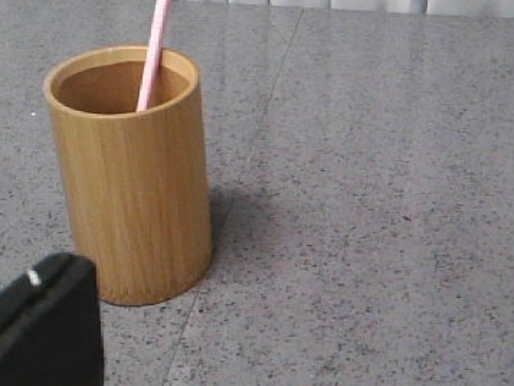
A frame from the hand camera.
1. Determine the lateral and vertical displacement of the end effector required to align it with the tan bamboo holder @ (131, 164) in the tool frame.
left 9.7cm, then down 8.7cm
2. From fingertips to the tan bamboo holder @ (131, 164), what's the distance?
26.7cm
